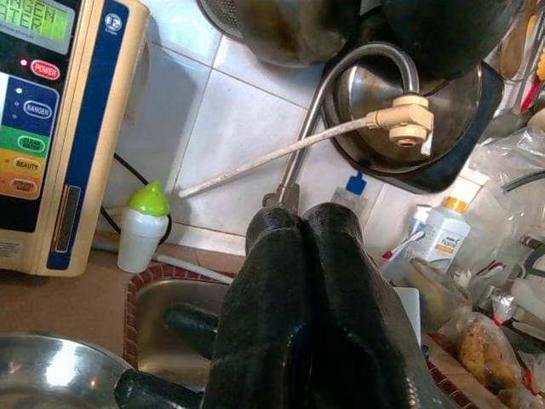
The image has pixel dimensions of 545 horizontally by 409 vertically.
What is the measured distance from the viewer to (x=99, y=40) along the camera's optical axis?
278 mm

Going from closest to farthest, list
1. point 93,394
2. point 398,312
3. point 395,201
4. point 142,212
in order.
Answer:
point 398,312 < point 93,394 < point 142,212 < point 395,201

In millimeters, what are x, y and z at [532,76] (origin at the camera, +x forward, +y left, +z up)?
(690, -528, 262)

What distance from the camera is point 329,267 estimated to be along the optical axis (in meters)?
0.066

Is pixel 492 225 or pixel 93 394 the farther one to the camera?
pixel 492 225

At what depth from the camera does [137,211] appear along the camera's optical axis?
39.9cm

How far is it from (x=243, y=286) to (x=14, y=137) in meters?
0.305

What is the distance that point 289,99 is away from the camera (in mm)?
540

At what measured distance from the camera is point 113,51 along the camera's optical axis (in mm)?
285

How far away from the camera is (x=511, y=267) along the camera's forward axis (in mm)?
805

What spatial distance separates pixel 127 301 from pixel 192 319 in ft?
0.876

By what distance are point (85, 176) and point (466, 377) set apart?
1.901ft

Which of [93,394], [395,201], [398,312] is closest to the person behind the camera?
[398,312]

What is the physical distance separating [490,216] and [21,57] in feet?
2.827

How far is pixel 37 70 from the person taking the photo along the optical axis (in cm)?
26.8

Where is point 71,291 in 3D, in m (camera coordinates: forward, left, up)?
(0.351, 0.211, -0.091)

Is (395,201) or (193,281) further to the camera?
(395,201)

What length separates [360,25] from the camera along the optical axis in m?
0.502

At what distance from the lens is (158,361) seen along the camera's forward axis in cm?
44.5

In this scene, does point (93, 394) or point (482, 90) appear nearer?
point (93, 394)

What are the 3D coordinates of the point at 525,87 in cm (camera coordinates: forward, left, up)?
(69.2, -51.6, 24.0)

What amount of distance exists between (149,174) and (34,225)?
0.655ft

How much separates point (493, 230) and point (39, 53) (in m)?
0.873
